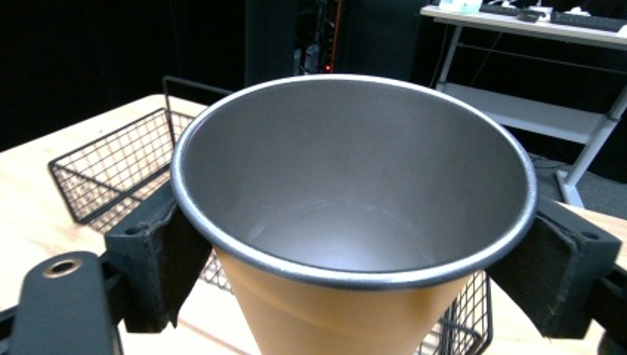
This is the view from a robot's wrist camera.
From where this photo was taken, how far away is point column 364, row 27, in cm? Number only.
171.5

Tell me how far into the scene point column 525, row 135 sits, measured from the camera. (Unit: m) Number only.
1.884

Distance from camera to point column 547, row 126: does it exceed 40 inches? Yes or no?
Yes

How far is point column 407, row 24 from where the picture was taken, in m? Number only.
1.459

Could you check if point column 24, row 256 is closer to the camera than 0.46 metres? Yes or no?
Yes

